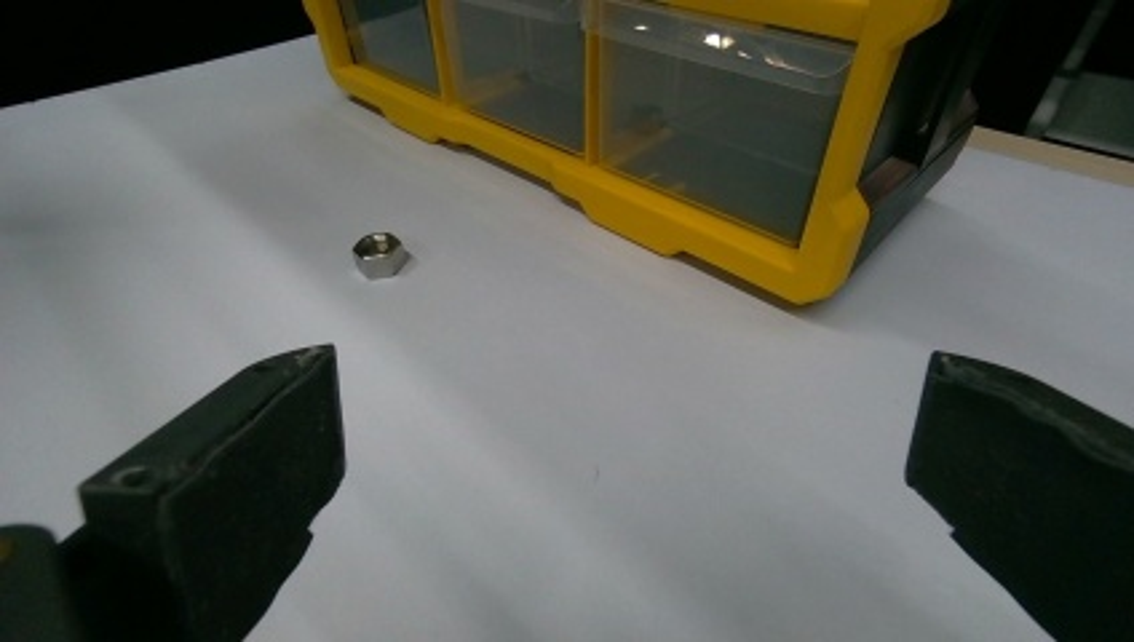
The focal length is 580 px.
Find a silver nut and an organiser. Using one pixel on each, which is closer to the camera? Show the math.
Silver nut: pixel (381, 250), depth ≈ 28.0 cm
Organiser: pixel (744, 127), depth ≈ 23.0 cm
Compare the depths: 23.0 < 28.0
Closer: organiser
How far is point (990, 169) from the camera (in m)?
0.33
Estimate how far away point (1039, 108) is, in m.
1.14
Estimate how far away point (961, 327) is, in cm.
23.8
